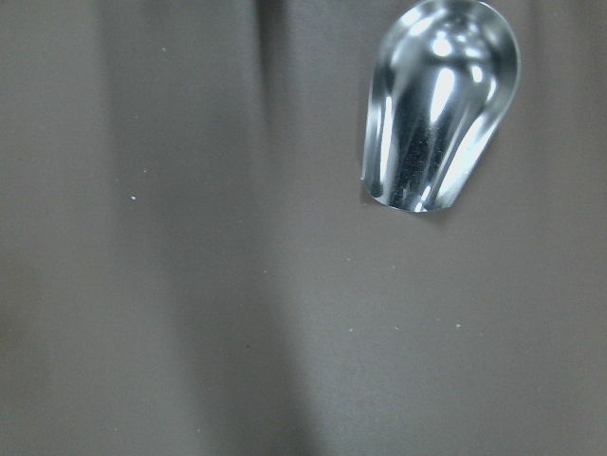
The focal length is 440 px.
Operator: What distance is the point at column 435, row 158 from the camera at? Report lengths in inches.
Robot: 12.5 inches.
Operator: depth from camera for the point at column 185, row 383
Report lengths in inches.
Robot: 14.0 inches.
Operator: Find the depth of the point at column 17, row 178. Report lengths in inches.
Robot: 13.8 inches.
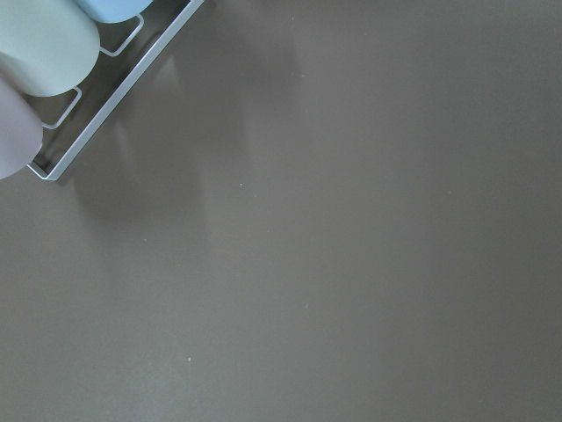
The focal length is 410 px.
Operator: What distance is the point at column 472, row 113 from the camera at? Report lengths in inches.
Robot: 13.6 inches.
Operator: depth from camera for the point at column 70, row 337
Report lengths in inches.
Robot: 15.1 inches.
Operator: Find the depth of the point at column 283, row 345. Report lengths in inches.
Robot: 14.3 inches.
